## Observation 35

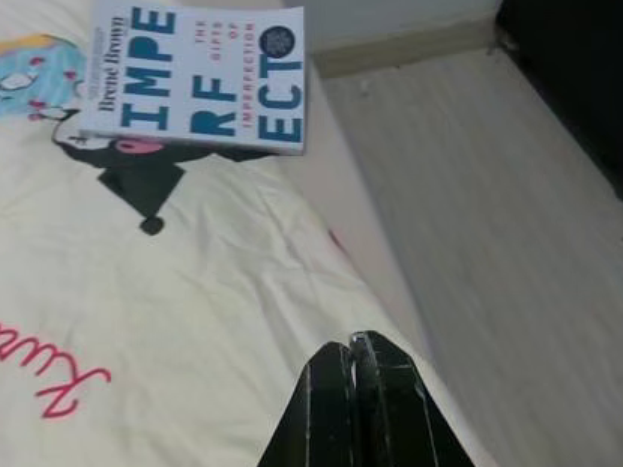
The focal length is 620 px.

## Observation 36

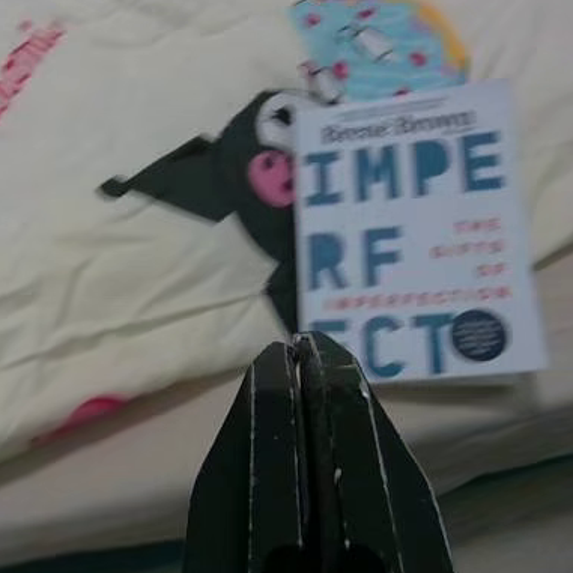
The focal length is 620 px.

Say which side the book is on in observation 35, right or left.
left

